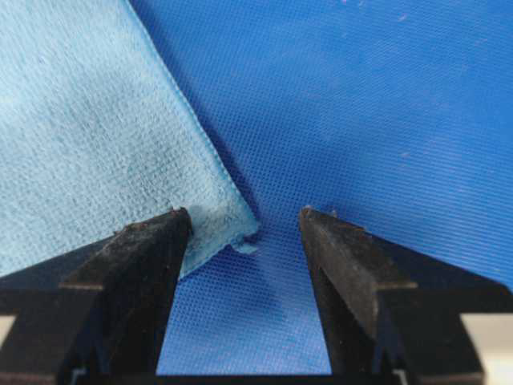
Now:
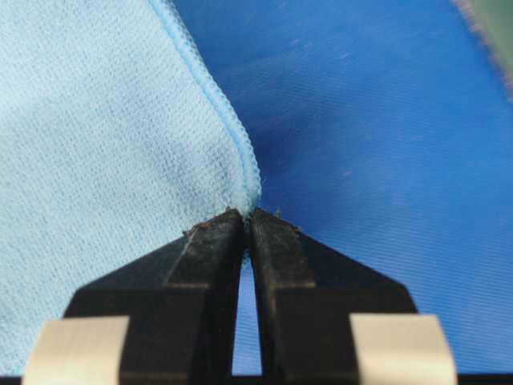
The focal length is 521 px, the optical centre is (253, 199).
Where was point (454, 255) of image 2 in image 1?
out of view
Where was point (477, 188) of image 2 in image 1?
out of view
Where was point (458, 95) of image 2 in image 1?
out of view
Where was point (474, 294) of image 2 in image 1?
out of view
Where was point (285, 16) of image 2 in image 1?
out of view
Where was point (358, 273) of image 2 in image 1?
on the gripper
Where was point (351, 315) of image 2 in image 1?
on the gripper
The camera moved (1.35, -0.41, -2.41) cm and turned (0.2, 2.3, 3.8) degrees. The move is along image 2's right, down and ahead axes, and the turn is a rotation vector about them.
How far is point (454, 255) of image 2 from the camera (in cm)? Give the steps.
Same point in image 1: out of view, so can't triangulate
Depth ~ 21.0 cm
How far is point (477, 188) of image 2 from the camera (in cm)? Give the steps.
Same point in image 1: out of view, so can't triangulate
Depth ~ 21.3 cm
